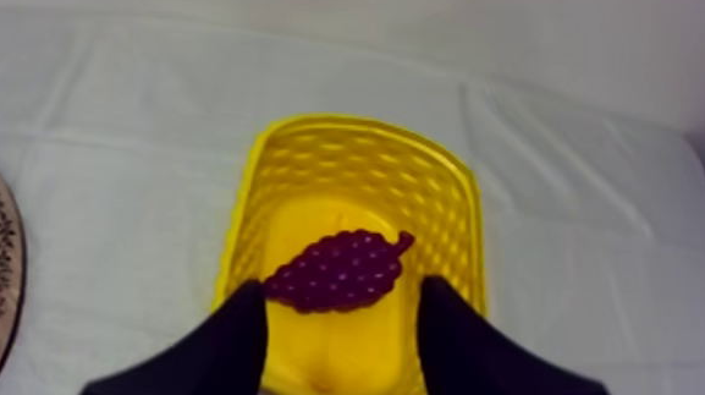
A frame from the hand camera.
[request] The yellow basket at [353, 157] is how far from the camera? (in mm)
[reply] About 397 millimeters.
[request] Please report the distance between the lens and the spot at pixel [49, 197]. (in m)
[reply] About 0.388 meters.
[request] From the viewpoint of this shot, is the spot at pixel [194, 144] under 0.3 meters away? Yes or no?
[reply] No.
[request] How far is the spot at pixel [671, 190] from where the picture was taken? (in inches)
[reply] About 23.0 inches.
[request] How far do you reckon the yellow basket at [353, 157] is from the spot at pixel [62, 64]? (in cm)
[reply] About 36.7 centimeters.
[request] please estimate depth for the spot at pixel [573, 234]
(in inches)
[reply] About 19.7 inches.
